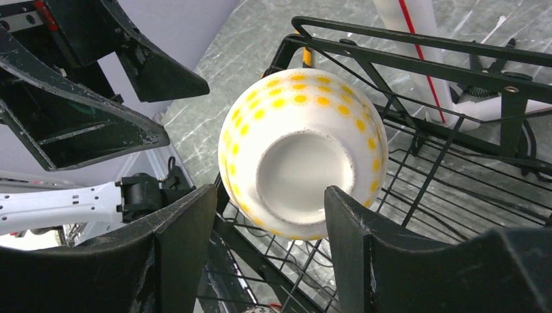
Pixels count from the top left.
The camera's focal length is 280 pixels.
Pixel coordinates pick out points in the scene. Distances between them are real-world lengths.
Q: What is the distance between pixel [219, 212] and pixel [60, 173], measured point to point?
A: Estimated: 0.488 m.
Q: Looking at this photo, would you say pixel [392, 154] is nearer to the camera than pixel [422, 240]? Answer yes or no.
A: No.
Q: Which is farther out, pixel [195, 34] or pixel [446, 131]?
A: Pixel [195, 34] is further away.
